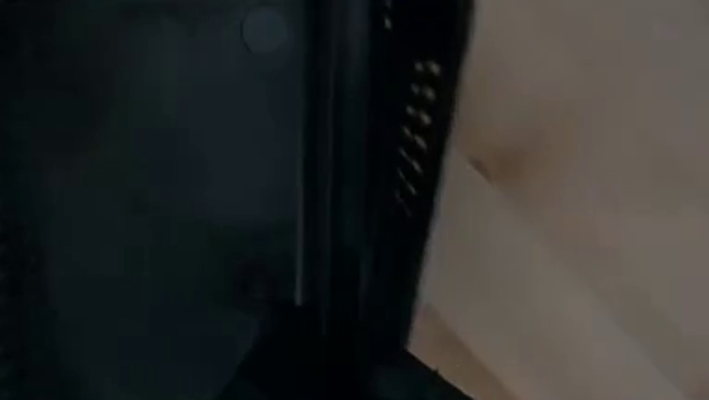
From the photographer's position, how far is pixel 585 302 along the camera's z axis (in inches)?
9.08

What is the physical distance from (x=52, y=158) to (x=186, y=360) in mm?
71

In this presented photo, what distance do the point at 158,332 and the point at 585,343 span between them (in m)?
0.157

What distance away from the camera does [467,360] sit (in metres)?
0.238

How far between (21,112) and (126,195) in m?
0.040

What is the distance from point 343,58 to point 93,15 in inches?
4.23

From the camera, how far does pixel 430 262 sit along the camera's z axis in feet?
0.760

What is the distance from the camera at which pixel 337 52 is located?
0.091 meters

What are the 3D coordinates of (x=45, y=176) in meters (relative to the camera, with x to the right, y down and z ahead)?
(-0.091, -0.007, 0.166)

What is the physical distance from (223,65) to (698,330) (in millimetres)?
191

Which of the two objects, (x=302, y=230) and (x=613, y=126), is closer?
(x=302, y=230)

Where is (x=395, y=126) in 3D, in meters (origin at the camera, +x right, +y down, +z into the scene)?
(0.012, -0.024, 0.200)

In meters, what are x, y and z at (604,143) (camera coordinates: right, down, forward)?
(0.084, -0.019, 0.220)

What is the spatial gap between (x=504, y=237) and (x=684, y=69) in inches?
3.09

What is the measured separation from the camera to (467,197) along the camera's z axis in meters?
0.226

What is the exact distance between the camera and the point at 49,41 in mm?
164

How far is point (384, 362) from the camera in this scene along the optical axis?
0.260 feet

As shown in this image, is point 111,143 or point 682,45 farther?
point 682,45

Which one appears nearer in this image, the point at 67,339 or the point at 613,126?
the point at 67,339

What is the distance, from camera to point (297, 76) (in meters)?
0.164

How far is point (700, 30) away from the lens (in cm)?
21.2
